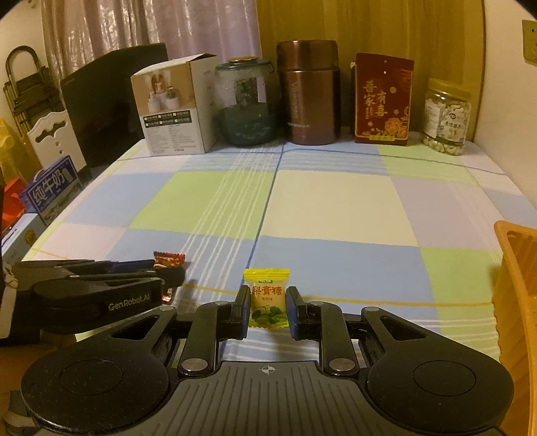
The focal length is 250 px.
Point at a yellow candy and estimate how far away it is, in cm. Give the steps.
Position in the image: (266, 297)
Endpoints: (266, 268), (266, 328)
Size in pixels = 328 − 268 = 60 px
Physical size ≈ 3.6 cm
Distance = focal length × physical size / size in pixels = 250 × 3.6 / 60 = 15.0 cm
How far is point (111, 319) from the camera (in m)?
0.119
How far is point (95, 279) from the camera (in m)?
0.133
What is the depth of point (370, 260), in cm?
22.7
